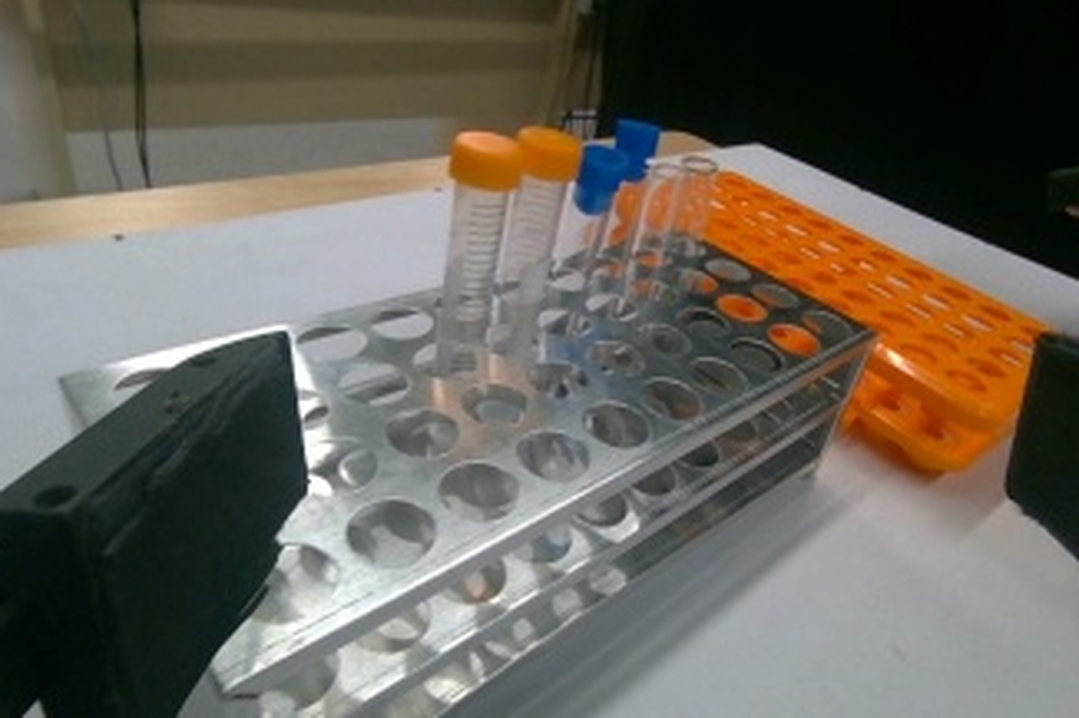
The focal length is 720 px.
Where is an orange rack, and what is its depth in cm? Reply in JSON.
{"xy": [938, 402], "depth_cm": 29.9}
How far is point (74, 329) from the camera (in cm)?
30.7
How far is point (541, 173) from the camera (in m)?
0.221
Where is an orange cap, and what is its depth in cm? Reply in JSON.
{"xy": [484, 167], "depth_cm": 19.9}
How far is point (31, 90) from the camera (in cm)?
139.7
